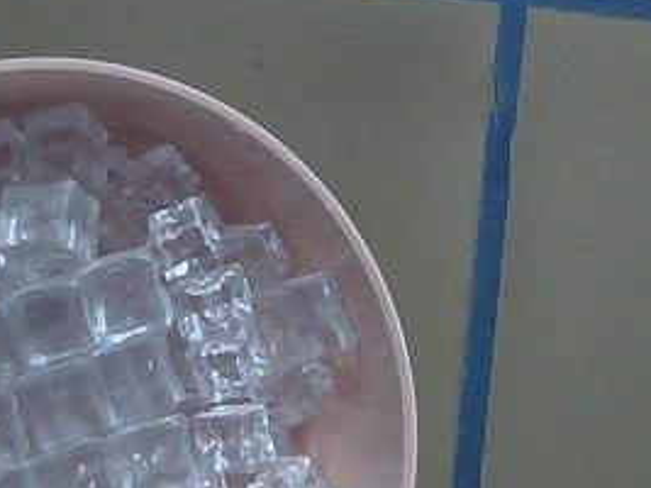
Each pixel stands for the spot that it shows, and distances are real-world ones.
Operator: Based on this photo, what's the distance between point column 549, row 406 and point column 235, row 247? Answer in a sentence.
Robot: As the crow flies, point column 549, row 406 to point column 235, row 247 is 13.8 centimetres.
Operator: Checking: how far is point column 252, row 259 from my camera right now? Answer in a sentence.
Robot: Point column 252, row 259 lies at roughly 35.5 centimetres from the camera.
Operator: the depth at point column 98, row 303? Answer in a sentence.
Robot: Looking through the camera, point column 98, row 303 is about 33.7 centimetres away.
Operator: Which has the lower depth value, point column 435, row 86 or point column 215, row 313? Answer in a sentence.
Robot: Weighing point column 435, row 86 against point column 215, row 313 for camera distance, the nearer is point column 215, row 313.
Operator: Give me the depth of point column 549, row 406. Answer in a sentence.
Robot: The distance from the camera to point column 549, row 406 is 41.9 centimetres.
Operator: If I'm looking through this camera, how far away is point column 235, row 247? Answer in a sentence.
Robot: From the lens, point column 235, row 247 is about 35.2 centimetres away.
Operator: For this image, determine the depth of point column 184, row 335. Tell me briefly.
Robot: The depth of point column 184, row 335 is 34.7 centimetres.
